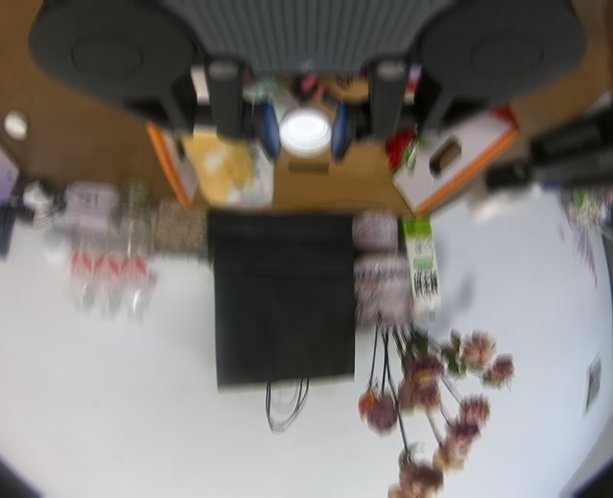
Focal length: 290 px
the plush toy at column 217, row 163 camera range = 0.24m
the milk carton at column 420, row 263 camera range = 0.60m
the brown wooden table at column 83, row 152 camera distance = 0.31m
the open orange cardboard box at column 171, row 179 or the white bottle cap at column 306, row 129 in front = the white bottle cap
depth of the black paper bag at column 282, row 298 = 0.48m
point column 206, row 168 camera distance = 0.24m
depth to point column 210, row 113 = 0.09m
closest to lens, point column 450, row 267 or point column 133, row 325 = point column 133, row 325
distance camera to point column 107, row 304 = 0.45m
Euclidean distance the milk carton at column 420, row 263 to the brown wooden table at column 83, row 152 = 0.68m
